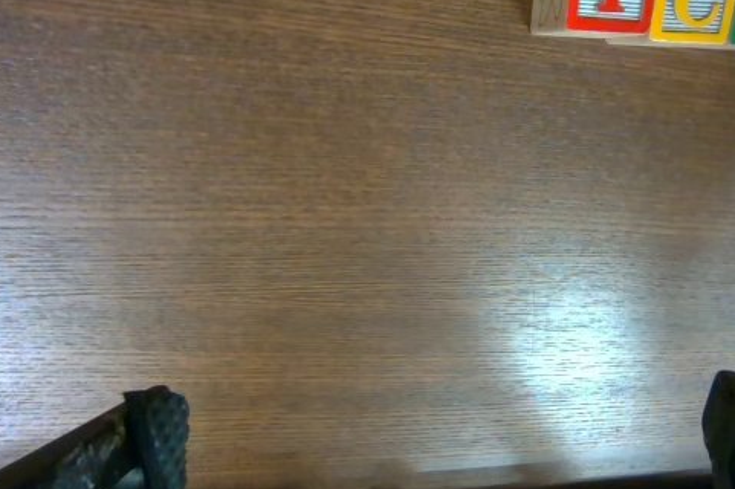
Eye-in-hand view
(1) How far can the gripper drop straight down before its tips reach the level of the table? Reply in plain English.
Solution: The drop is 113 mm.
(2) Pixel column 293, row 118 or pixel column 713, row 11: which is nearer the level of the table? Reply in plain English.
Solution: It's pixel column 293, row 118.
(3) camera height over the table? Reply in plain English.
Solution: The camera is at 191 mm.
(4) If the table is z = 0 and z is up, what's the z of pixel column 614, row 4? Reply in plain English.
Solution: Its height is 29 mm.
